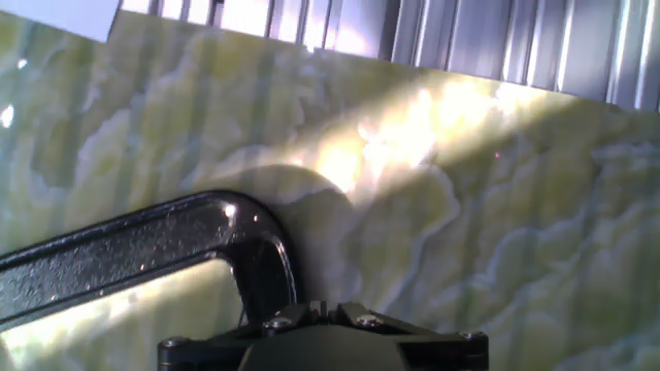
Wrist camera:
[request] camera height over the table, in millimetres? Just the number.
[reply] 312
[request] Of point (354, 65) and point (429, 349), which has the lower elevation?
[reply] point (354, 65)
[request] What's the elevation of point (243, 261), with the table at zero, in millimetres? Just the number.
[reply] 17
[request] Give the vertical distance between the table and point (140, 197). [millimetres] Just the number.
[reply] 0
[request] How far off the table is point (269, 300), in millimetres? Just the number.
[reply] 17
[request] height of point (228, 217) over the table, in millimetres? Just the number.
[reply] 16
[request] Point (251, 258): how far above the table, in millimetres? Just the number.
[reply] 17
